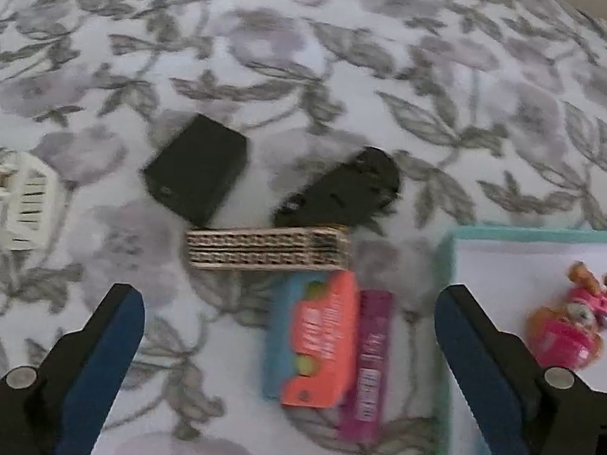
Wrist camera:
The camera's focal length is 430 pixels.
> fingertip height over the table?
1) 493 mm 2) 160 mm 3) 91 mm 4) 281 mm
3
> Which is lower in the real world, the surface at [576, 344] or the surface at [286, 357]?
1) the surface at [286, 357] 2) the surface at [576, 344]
1
